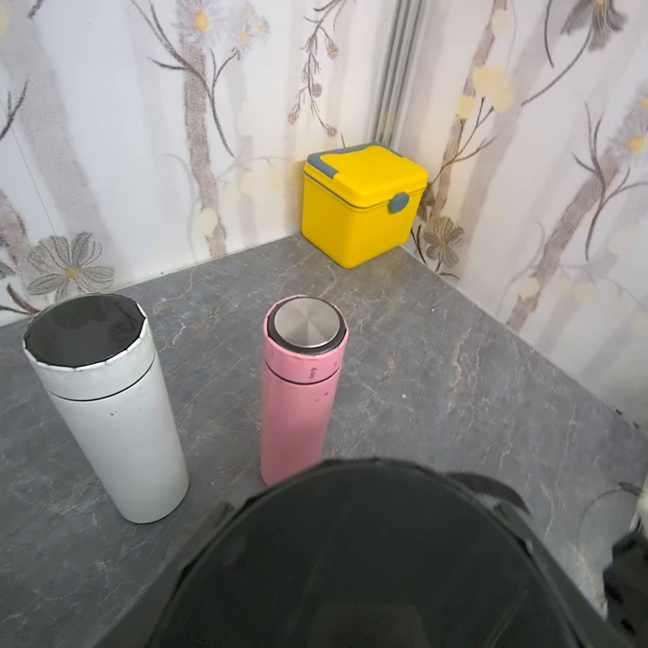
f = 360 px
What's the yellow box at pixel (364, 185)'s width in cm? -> About 23.4 cm.
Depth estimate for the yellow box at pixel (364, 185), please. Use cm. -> 62.0 cm or so.
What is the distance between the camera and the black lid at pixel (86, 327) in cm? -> 22.3 cm from the camera.
